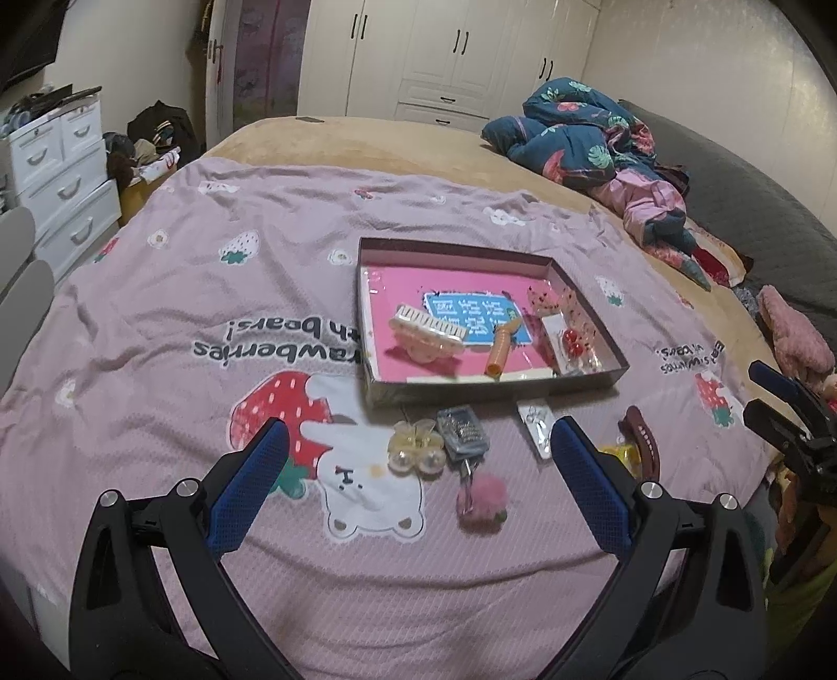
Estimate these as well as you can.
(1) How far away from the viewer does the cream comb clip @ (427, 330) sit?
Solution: 29.9 cm
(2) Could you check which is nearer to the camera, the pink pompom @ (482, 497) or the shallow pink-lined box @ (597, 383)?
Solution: The pink pompom
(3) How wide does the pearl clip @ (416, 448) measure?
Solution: 4.3 cm
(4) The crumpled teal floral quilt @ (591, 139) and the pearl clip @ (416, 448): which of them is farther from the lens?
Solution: The crumpled teal floral quilt
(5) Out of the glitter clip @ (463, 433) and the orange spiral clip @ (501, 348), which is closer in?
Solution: The glitter clip
